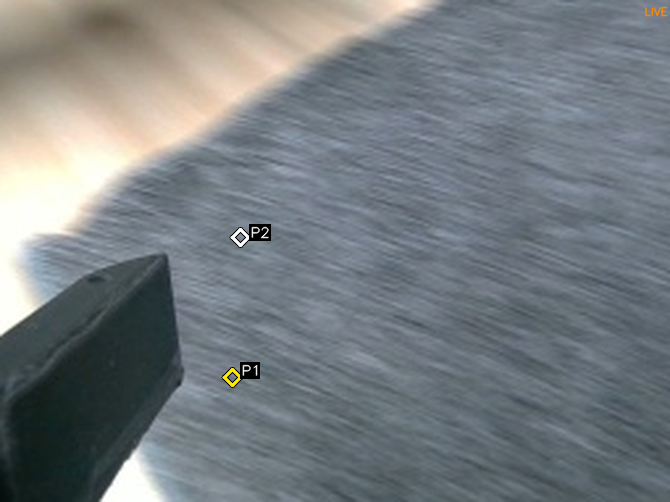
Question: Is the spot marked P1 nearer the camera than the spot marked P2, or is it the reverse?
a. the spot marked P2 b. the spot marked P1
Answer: b

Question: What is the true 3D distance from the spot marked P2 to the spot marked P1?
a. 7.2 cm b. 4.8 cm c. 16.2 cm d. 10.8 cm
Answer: b

